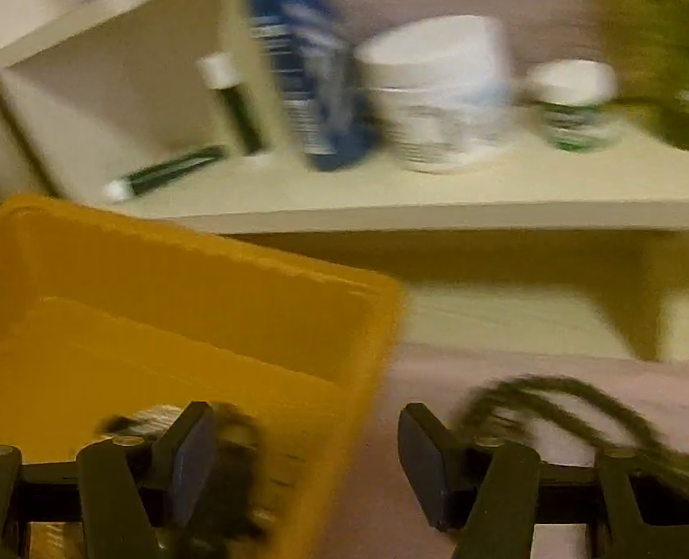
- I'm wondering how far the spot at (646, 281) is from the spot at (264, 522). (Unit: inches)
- Just about 9 inches.
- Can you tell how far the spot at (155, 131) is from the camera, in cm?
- Looks like 40 centimeters.
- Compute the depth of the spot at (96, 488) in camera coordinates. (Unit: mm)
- I'd say 74 millimeters.
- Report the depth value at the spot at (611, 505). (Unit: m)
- Looks like 0.07 meters.
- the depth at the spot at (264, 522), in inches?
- Depth: 9 inches.
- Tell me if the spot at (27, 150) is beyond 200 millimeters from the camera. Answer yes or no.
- yes
